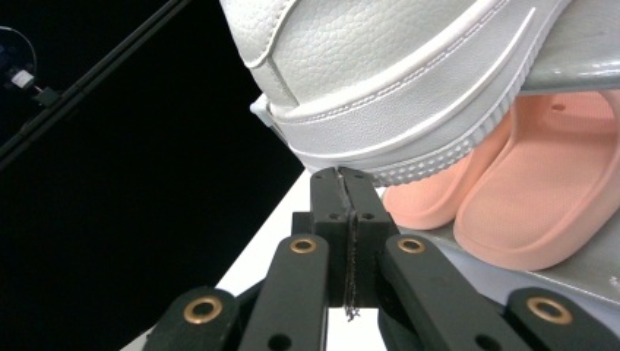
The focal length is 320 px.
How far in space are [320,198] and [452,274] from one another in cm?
4.0

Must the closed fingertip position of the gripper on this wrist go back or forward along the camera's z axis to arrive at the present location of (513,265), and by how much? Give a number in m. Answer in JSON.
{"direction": "forward", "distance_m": 0.123}

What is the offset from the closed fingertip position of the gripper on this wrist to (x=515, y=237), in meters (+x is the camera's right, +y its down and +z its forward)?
(0.145, 0.040, 0.124)

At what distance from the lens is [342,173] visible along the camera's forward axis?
115 mm

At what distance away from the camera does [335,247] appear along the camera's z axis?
3.23 inches

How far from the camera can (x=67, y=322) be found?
0.973 metres

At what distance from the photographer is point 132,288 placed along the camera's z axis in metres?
1.055

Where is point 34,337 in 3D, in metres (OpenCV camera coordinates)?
(-0.810, 0.477, 0.933)

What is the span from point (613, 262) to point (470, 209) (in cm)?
9.4

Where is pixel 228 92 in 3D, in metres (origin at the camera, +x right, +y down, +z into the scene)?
(-0.283, -0.289, 1.117)

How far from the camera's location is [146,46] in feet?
3.135

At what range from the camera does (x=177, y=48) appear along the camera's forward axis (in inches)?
39.48

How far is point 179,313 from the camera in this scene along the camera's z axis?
0.179 feet

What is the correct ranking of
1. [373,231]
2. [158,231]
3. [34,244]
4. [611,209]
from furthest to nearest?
[158,231], [34,244], [611,209], [373,231]

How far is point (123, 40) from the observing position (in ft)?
3.034

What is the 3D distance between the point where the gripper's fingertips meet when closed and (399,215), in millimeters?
229

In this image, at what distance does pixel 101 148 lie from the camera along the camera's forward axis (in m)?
0.943

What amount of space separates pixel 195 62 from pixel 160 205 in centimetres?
49.0

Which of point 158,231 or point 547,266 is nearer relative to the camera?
point 547,266

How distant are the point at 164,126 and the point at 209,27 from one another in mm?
360

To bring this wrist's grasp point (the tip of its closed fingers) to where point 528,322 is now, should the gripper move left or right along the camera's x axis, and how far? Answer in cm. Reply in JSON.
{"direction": "right", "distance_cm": 2.7}

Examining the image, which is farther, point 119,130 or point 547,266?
point 119,130

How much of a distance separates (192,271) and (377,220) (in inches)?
47.68

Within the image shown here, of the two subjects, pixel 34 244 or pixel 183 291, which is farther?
pixel 183 291

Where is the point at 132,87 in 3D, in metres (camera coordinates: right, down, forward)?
(-0.535, -0.267, 0.956)

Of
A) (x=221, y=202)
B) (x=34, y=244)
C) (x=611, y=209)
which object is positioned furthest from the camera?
(x=221, y=202)

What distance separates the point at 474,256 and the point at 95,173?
103.8cm
